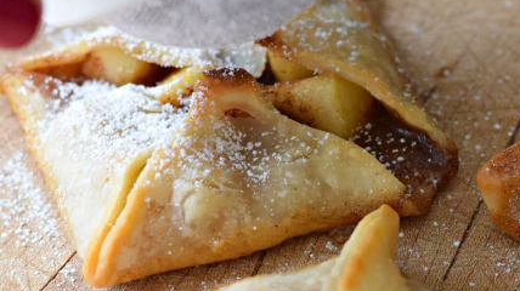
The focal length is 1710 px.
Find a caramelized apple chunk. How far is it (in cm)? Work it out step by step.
Position in the image: (325, 103)
Edge pixels: (273, 93), (368, 112)
Span in pixels = √((368 − 273)² + (112 − 93)²) = 97 px
Actual span ≈ 2.0 cm
Distance = focal length × actual span / span in pixels = 1710 × 2.0 / 97 = 35.3 cm
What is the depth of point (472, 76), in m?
0.386
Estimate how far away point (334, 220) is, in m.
0.345
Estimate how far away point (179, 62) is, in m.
0.356
